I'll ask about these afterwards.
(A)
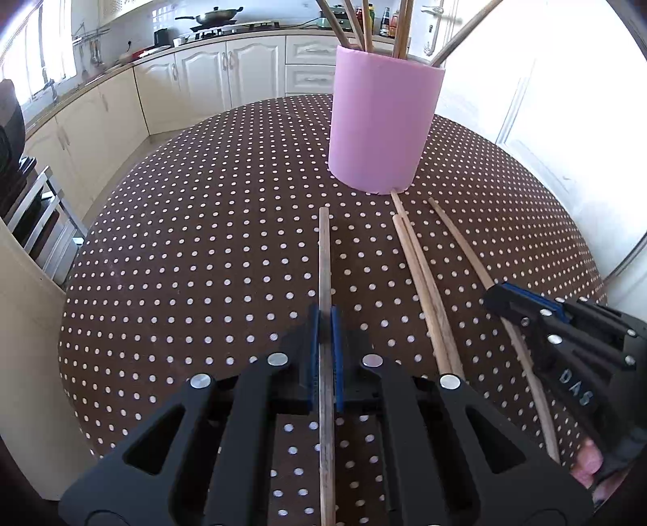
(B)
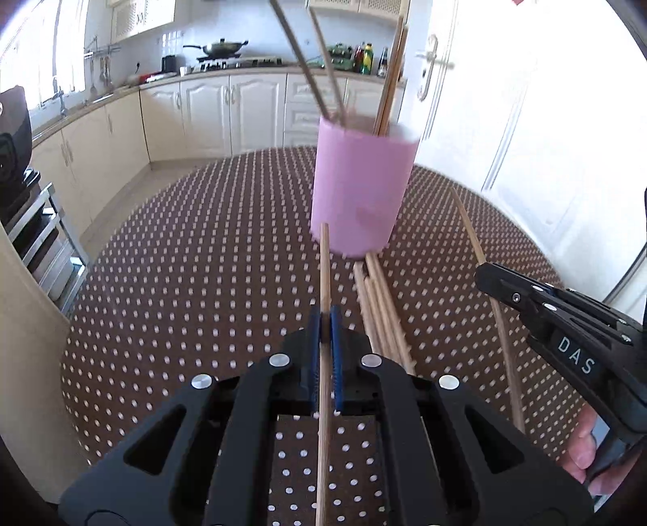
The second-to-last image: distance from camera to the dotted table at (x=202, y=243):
6 inches
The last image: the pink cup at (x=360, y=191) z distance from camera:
7 inches
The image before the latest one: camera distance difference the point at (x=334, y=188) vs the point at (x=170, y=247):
2 inches
